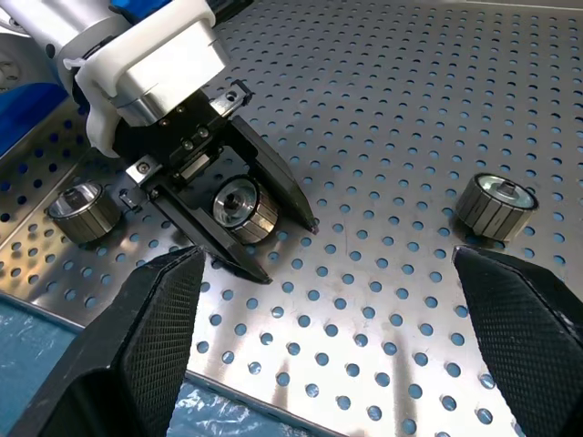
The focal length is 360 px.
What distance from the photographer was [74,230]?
0.218m

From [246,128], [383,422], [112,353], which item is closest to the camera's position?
[112,353]

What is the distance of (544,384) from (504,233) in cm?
14.9

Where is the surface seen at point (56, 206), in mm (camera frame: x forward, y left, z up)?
(219, 140, 7)

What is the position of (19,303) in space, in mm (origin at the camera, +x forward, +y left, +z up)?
(205, 153, -49)

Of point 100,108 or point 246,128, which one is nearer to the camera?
point 100,108

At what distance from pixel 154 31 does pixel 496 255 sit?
0.129 meters

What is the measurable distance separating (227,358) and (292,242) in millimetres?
75

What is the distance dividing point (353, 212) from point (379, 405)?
111 millimetres

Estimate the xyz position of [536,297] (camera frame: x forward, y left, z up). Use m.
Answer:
(0.069, -0.049, -0.015)

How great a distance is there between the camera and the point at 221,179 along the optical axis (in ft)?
0.843

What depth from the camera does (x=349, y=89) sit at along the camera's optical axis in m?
0.305

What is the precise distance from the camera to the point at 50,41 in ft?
0.548

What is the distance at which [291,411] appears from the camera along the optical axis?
0.542 feet

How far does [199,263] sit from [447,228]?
170 mm

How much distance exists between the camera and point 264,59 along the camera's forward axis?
0.348 meters

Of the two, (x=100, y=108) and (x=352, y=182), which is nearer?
(x=100, y=108)

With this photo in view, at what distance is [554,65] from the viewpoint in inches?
11.93

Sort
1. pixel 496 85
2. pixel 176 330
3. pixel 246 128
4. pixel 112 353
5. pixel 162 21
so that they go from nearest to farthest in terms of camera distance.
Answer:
pixel 112 353, pixel 176 330, pixel 162 21, pixel 246 128, pixel 496 85

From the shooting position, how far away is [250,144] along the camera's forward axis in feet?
0.697

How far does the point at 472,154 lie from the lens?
0.251 metres

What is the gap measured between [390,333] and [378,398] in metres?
0.032

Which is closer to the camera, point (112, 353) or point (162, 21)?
point (112, 353)
